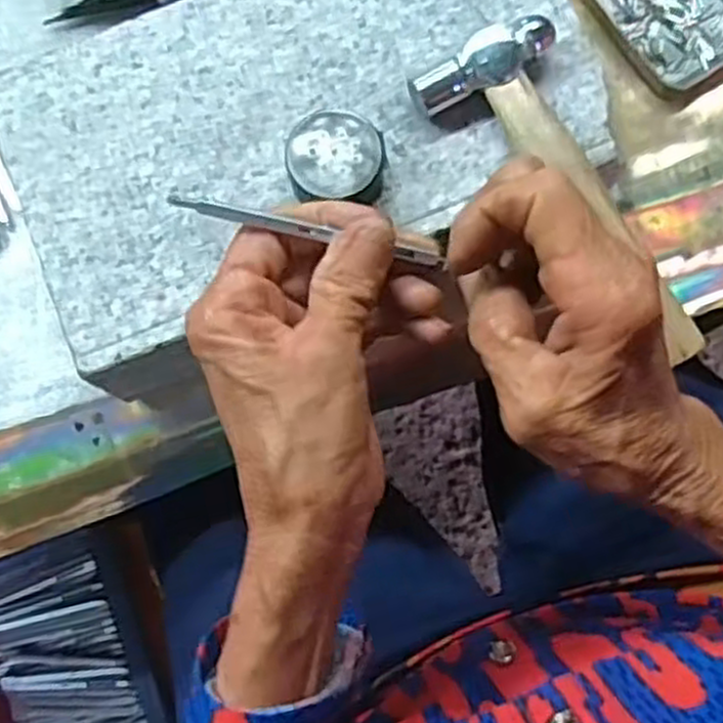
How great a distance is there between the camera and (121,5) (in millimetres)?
426

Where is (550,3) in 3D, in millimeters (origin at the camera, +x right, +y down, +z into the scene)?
(80, -152, 347)

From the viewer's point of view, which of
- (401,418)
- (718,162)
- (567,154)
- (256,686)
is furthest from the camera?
(401,418)

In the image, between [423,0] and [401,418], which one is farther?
[401,418]

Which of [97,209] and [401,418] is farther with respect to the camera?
[401,418]

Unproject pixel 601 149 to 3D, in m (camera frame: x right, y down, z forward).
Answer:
(0.099, -0.088, 0.337)

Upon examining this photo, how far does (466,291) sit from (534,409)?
4.9cm

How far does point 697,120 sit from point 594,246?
0.766 ft

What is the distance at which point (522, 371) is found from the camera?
0.819 feet

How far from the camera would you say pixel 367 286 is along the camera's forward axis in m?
0.264

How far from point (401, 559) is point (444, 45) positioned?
274 mm

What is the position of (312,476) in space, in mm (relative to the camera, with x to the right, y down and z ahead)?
(-15, 34, 243)

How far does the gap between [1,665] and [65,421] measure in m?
0.283

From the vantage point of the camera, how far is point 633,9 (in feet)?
1.421

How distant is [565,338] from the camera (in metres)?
0.249

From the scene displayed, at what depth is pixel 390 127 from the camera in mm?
340

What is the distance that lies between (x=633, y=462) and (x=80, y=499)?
0.289 m

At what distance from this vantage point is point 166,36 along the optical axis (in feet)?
1.147

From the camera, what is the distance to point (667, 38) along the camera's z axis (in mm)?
428

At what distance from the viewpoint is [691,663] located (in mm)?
293

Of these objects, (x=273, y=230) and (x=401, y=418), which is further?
(x=401, y=418)

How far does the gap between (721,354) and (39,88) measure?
817 millimetres

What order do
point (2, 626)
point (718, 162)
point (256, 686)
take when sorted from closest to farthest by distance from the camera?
point (256, 686)
point (718, 162)
point (2, 626)
